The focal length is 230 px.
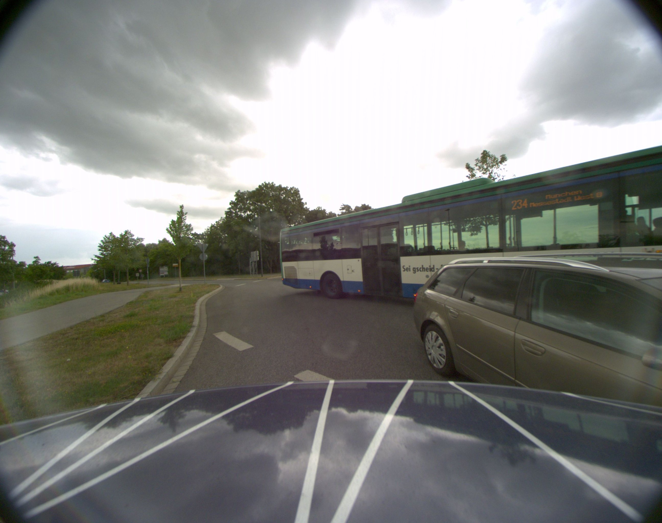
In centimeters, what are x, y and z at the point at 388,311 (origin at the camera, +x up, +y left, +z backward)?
(-138, -163, -677)

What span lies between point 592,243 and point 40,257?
51.8 metres

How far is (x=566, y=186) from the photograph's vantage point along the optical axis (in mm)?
4068

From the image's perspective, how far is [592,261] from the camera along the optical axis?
3.91m

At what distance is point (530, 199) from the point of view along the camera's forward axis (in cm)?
446

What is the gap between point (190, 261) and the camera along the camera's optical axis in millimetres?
52616

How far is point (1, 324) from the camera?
25.7 ft

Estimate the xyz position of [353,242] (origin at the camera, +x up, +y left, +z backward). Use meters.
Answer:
(0.72, -0.68, -7.66)

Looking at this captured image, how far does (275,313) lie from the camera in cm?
748

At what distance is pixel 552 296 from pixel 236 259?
47.4m

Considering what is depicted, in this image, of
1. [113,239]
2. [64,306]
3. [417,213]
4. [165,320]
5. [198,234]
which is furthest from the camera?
[198,234]

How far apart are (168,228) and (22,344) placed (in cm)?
936

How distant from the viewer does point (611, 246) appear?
3751 millimetres

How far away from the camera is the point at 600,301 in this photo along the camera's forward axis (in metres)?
1.44

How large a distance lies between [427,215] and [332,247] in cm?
418

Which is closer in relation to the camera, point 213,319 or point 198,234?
point 213,319

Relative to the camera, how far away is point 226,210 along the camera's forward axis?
4250cm

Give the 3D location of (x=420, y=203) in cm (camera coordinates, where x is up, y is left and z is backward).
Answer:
(160, -232, -611)

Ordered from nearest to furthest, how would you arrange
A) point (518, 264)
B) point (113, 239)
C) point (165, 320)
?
point (518, 264), point (165, 320), point (113, 239)

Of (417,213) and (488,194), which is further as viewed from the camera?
(417,213)

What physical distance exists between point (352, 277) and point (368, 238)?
1424mm

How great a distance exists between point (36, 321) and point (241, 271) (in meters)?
38.7

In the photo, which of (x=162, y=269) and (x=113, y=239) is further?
(x=162, y=269)
